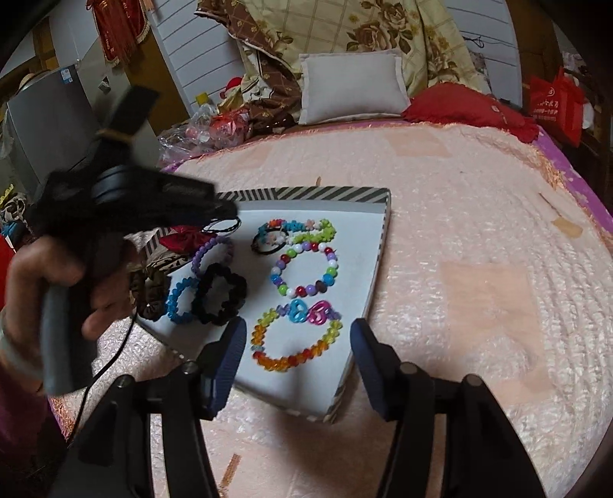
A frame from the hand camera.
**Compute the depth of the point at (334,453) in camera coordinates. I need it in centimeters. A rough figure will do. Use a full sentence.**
The distance from the camera to the point at (334,453) is 12 cm.

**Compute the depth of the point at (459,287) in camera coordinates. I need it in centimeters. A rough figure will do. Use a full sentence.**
The distance from the camera to the point at (459,287) is 17 cm.

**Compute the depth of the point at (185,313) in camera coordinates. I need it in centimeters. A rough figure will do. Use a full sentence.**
The distance from the camera to the point at (185,313) is 23 cm.

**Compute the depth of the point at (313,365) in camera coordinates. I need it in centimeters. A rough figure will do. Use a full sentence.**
The distance from the camera to the point at (313,365) is 17 cm.

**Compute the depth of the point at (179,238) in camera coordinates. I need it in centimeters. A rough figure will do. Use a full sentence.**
The distance from the camera to the point at (179,238) is 30 cm.

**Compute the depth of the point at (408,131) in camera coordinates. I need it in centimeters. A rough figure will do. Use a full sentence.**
The distance from the camera to the point at (408,131) is 41 cm.

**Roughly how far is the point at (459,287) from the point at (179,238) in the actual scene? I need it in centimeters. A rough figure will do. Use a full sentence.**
The segment joining the point at (459,287) and the point at (179,238) has a length of 34 cm.

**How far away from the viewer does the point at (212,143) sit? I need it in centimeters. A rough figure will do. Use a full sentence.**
In this image, the depth of the point at (212,143) is roughly 82 cm.

